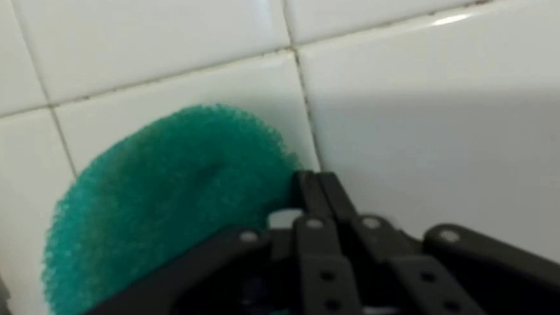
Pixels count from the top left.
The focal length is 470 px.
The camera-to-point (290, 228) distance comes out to 13.7 cm.
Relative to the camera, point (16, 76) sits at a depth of 20.0 cm.
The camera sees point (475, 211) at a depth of 18.0 cm.
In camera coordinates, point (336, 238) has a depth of 12.4 cm.
